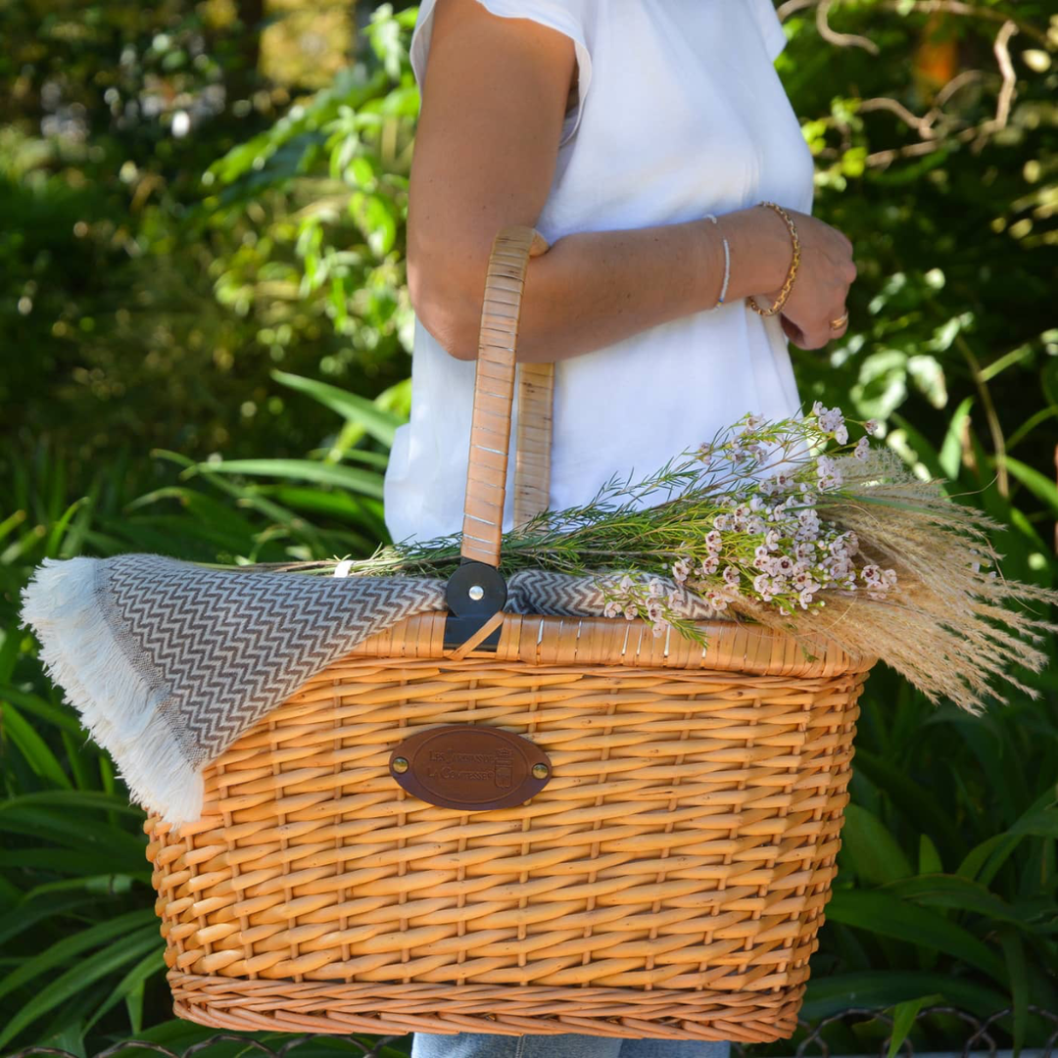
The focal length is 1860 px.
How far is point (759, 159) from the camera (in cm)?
116.0
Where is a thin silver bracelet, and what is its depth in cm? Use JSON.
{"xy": [725, 265], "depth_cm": 111.5}
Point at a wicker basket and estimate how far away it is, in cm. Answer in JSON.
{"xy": [540, 875], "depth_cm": 103.9}
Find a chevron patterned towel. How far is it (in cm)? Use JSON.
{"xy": [223, 649], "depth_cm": 102.9}
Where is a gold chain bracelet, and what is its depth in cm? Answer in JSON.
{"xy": [793, 265], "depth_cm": 115.7}
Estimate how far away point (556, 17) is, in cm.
105.6
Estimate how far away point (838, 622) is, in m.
1.02
